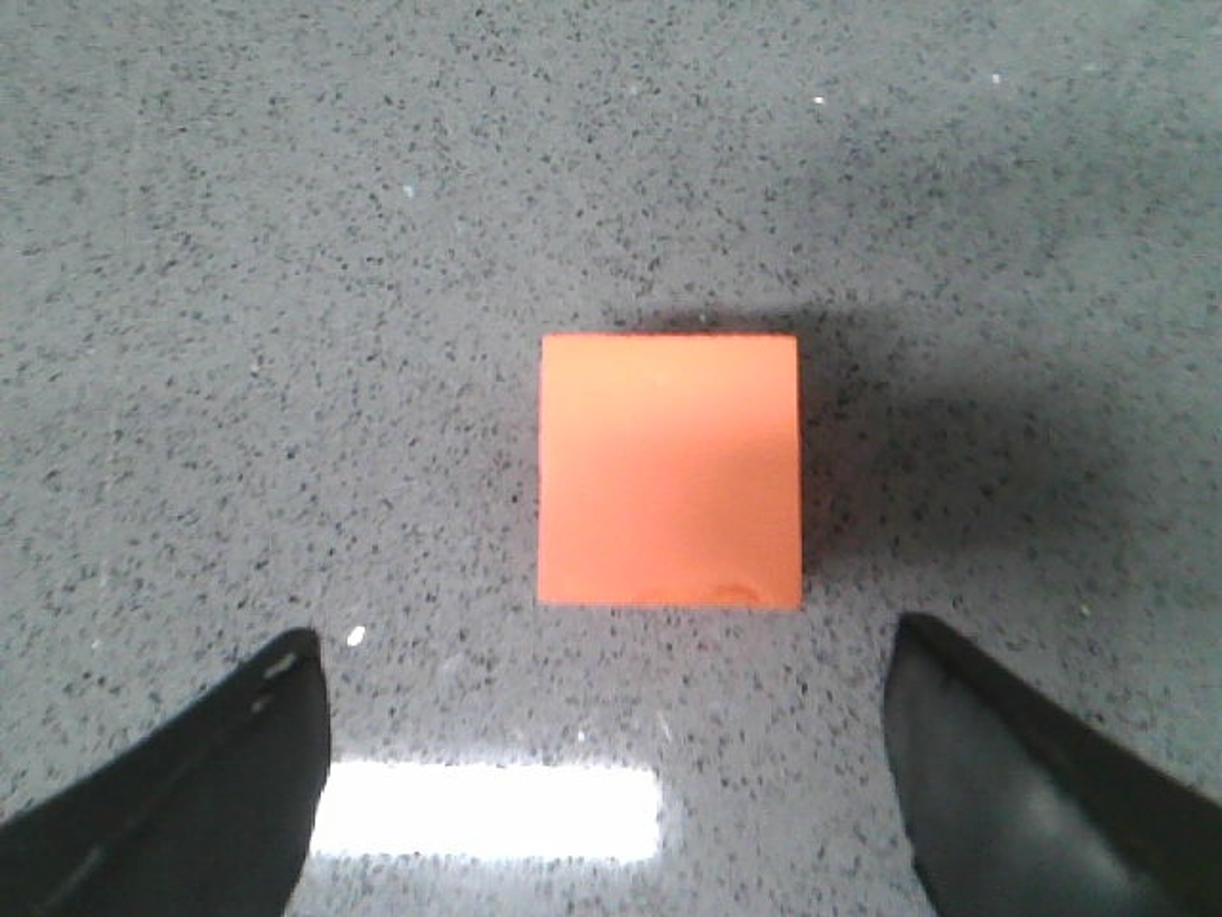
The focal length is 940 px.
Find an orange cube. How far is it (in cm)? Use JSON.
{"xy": [669, 430], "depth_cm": 21.6}
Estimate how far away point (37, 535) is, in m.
0.289
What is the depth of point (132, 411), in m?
0.291
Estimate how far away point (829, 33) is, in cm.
28.7
